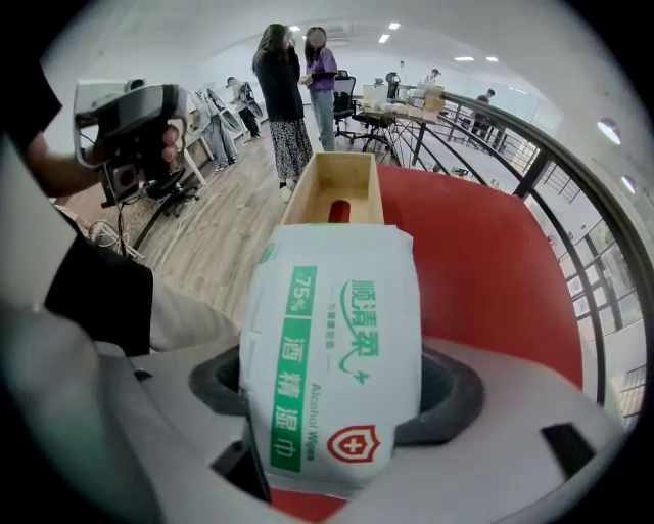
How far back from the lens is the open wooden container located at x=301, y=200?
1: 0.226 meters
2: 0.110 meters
1
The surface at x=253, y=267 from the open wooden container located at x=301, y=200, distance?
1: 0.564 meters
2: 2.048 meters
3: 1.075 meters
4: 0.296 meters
3
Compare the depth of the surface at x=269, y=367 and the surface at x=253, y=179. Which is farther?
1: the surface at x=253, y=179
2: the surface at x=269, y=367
1
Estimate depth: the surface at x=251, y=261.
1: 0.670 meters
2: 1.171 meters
2
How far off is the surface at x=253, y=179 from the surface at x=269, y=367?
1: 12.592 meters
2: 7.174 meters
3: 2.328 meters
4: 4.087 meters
3
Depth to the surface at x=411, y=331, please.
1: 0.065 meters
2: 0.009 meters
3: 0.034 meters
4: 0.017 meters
1
